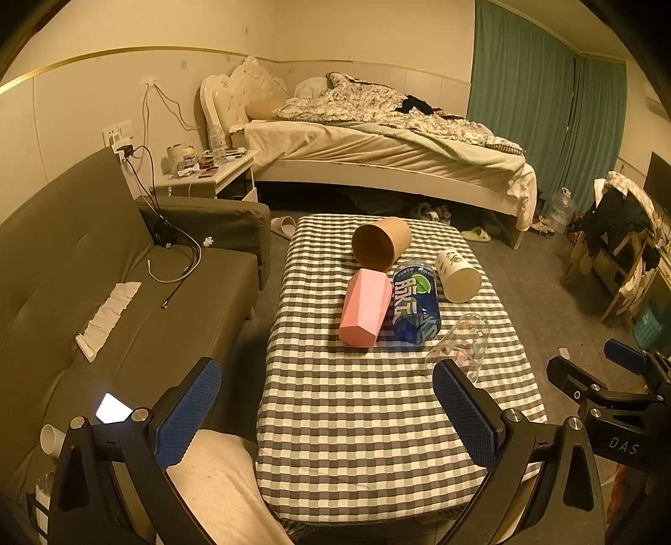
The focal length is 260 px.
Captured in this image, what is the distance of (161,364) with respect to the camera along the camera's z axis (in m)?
0.509

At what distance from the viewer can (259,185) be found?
169.3cm

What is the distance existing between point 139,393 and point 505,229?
2.232 metres

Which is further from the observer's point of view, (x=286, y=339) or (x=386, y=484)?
(x=286, y=339)

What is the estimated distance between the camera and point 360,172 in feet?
4.450

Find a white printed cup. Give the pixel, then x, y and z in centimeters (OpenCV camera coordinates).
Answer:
(458, 276), at (21.2, -1.7, 37.4)

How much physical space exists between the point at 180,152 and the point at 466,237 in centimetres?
175.3

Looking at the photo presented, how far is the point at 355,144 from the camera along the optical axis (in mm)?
1269

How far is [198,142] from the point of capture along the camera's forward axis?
1.241 meters

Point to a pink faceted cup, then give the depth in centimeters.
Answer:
(364, 308), 32.3 centimeters

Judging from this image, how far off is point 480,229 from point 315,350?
65.99 inches

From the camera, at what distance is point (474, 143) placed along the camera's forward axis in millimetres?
1163

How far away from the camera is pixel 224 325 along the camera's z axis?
633mm

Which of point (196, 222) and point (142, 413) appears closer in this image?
point (142, 413)

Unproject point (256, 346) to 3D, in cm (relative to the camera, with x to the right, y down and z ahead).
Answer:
(-26.3, 22.4, 92.6)

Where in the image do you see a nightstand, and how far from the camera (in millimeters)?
(229, 168), 1019 millimeters

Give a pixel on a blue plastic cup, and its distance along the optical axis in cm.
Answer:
(415,306), 31.0 cm

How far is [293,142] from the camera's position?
1.300m

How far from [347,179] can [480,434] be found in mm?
1488

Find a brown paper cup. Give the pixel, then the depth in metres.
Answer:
(381, 243), 0.454 metres

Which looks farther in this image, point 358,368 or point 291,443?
point 358,368

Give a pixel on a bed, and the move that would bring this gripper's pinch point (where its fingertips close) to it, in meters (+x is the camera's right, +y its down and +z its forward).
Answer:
(378, 143), offset (0.287, -0.825, 1.117)

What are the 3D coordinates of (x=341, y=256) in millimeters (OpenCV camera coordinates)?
(29, -56, 483)
